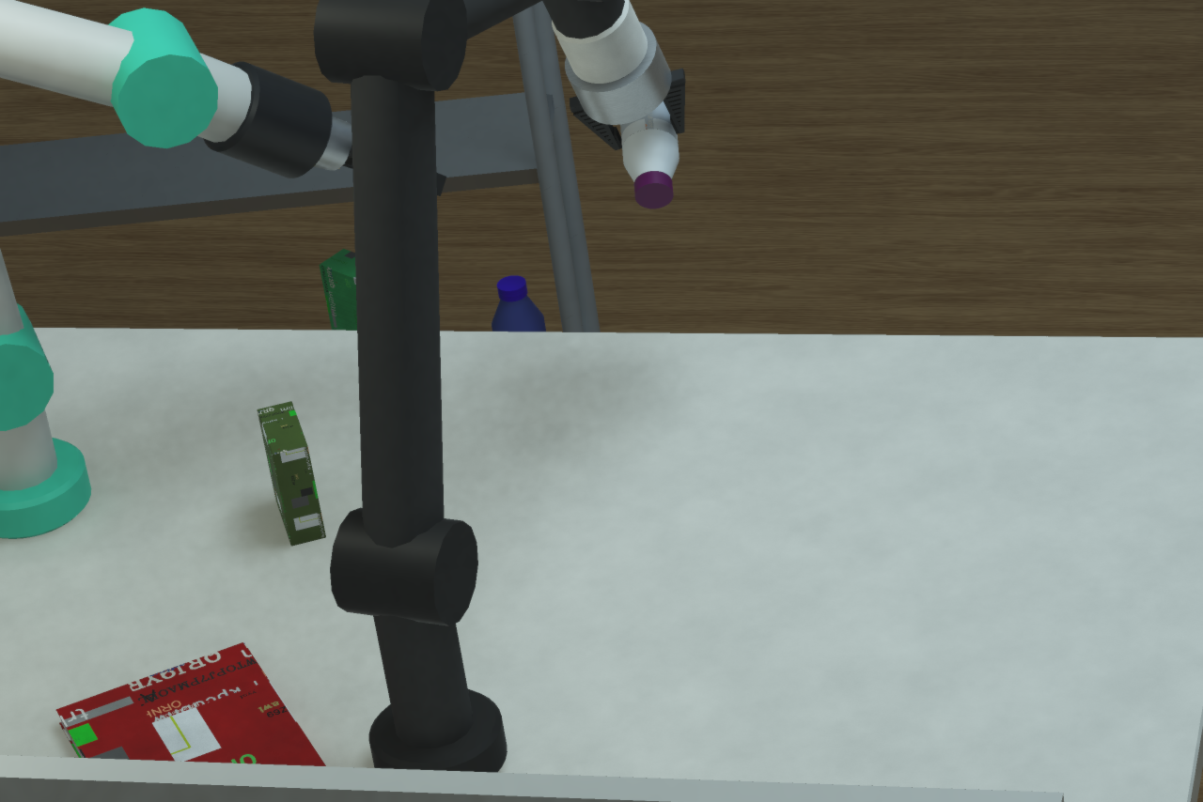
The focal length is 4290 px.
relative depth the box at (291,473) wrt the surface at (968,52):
-228 cm.
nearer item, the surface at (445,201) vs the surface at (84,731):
The surface at (84,731).
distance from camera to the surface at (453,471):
345 cm.
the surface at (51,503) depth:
344 cm.
